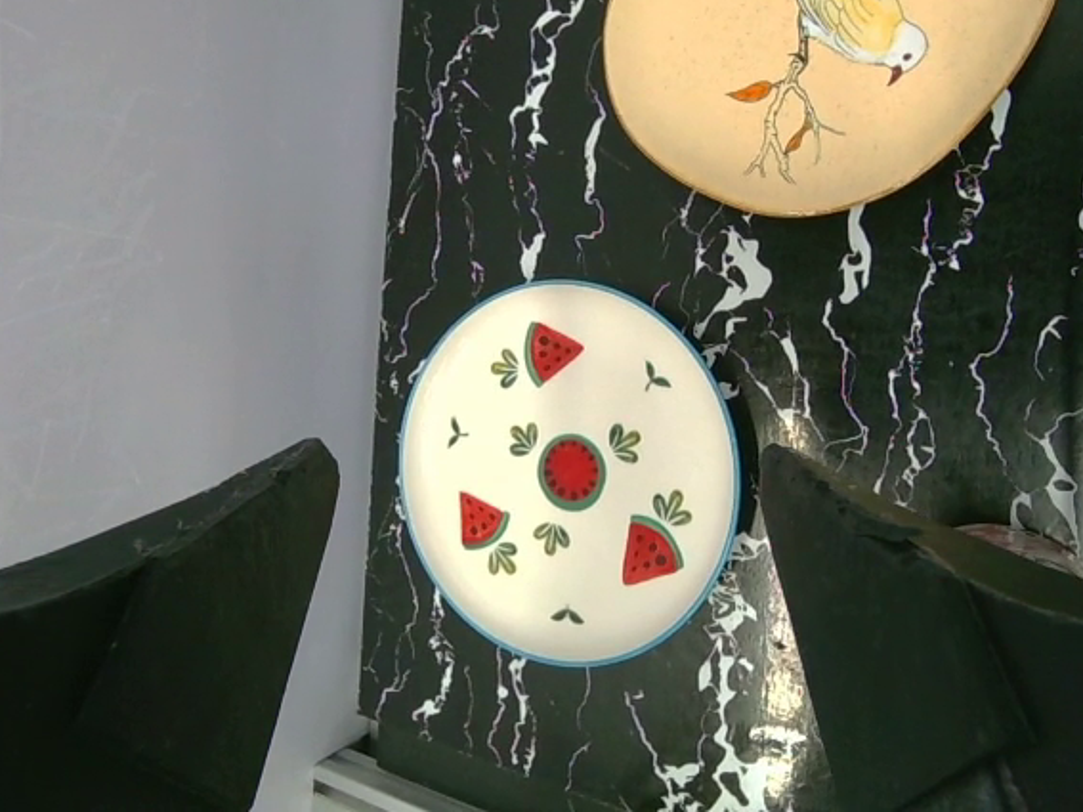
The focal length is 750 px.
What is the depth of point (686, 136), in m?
0.373
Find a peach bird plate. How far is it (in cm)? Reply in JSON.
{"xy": [806, 48], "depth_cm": 35.6}
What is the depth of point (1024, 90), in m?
0.320
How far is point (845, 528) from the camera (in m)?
0.107
